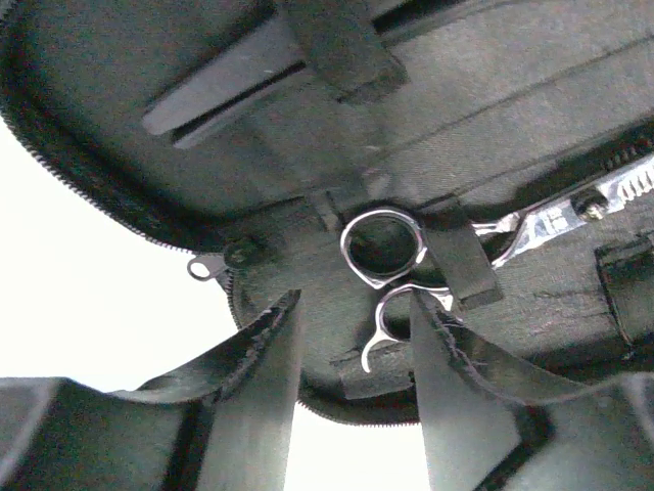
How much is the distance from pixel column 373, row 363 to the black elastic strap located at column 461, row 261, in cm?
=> 6.1 centimetres.
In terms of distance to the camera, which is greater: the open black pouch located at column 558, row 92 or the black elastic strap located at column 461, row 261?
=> The black elastic strap.
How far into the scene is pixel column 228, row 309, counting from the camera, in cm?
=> 18.0 centimetres.
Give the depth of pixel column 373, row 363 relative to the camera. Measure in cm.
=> 17.5 centimetres.
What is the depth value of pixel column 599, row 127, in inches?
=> 4.6 inches.
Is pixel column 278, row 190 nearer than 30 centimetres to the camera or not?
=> Yes.
